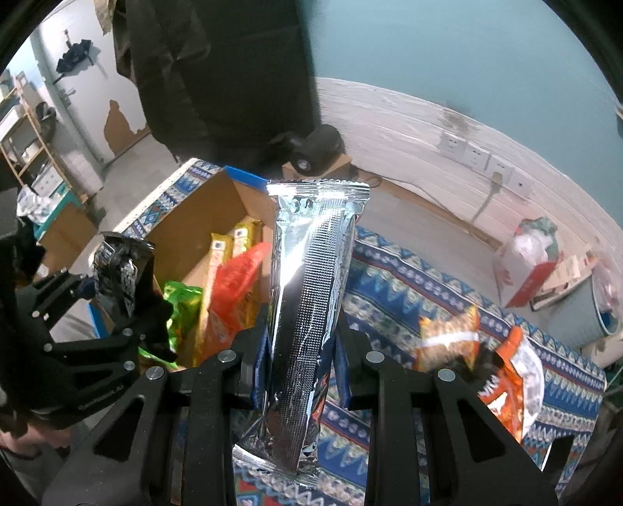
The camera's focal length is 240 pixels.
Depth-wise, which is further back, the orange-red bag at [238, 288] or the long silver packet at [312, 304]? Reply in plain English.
The orange-red bag is deeper.
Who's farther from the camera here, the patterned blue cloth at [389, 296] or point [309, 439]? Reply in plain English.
The patterned blue cloth at [389, 296] is more distant.
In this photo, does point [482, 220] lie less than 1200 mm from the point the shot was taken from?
Yes
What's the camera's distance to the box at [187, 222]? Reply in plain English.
Maybe 338 mm.
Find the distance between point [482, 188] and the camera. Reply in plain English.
Point [482, 188] sits about 610 mm away.
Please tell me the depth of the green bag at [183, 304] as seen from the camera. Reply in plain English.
298 mm from the camera.
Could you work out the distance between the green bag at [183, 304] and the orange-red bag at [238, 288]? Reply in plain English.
Straight line: 118 mm.
